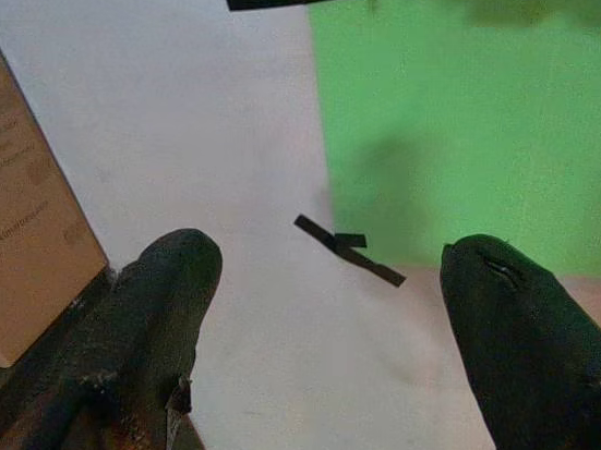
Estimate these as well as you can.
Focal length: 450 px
proximity winner the point at (357, 277) vs the point at (428, 93) ... The point at (428, 93)
closest between the point at (118, 196) and the point at (555, 166) ... The point at (555, 166)
camera-to-point at (548, 235) distance ... 38.4 cm
the point at (23, 291) camera depth ... 45.2 cm
the point at (357, 277) → the point at (23, 291) length ... 34.8 cm
